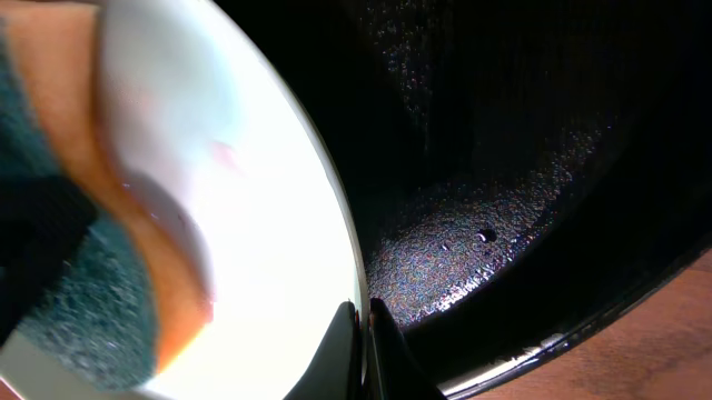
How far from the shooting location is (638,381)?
0.11m

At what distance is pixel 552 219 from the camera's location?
0.309 ft

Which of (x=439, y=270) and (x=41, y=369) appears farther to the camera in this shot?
(x=41, y=369)

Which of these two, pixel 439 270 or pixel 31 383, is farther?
pixel 31 383

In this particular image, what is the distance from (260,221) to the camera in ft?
0.38

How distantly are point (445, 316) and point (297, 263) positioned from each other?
0.05m

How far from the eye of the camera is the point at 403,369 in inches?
2.37

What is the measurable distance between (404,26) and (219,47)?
0.161 feet

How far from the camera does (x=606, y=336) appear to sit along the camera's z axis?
4.23 inches

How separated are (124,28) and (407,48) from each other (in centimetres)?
8.0

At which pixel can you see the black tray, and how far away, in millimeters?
[502,133], 90 millimeters

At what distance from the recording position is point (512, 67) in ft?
0.27

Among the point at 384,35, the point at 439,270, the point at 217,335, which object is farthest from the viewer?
the point at 217,335

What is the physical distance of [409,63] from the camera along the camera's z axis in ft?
0.29

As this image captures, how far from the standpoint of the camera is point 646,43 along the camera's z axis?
74mm

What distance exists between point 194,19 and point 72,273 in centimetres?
8.3

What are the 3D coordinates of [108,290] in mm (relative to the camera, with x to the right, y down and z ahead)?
(-78, 29, 114)

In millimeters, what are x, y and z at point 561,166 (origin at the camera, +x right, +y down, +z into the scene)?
(51, -8, 88)
